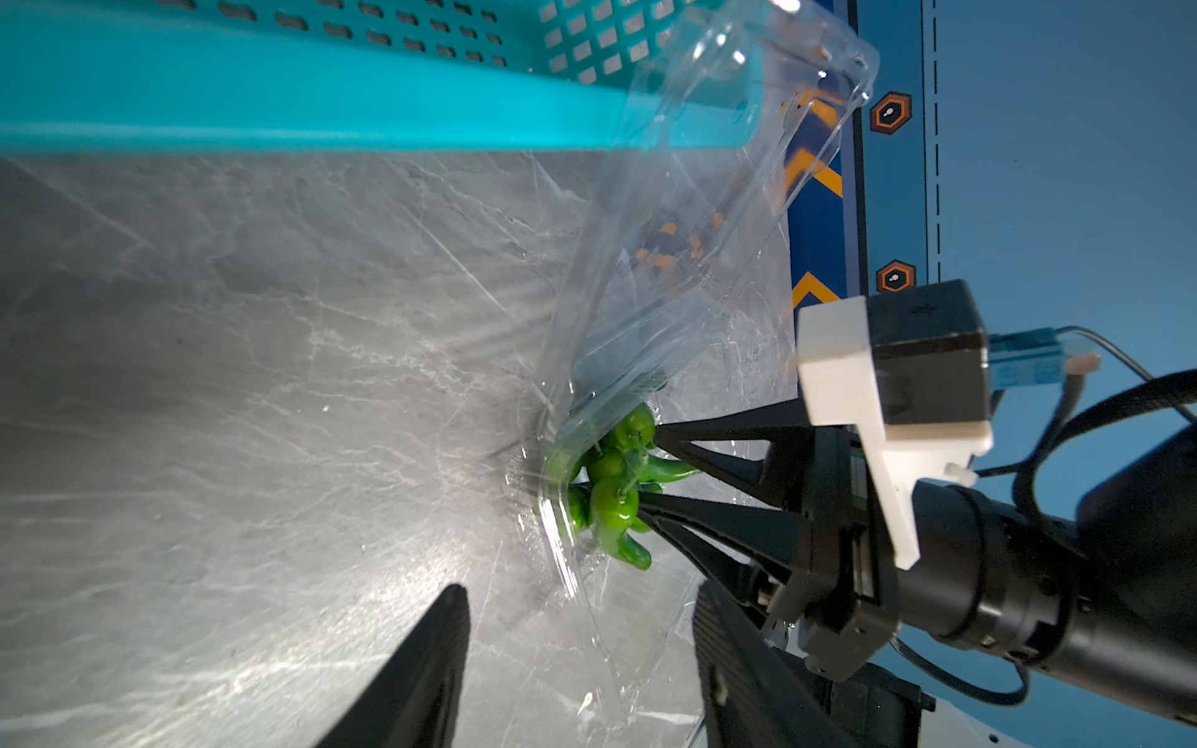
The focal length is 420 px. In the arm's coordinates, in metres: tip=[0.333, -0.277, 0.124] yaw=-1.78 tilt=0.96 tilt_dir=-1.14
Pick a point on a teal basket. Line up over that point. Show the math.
Teal basket: pixel (126, 73)
Spot straight below the gripper: (384, 513)
Error right in the picture ≈ -0.072 m
Error up in the picture ≈ 0.086 m
Picture right, in the arm's axes = (cos(yaw), sin(yaw)) = (cos(-1.78), sin(-1.78)) = (-0.208, -0.978)
Picture up, in the arm's axes = (-sin(yaw), cos(yaw)) = (0.978, -0.208)
Move = error right × picture right + error up × picture up = -0.072 × (-0.208, -0.978) + 0.086 × (0.978, -0.208) = (0.099, 0.053) m
Target = tip + move = (0.333, -0.277) + (0.099, 0.053) = (0.432, -0.224) m
Distance to move = √(0.099² + 0.053²) = 0.112 m
Already lined up (within 0.02 m)? 0.112 ≥ 0.02, so no
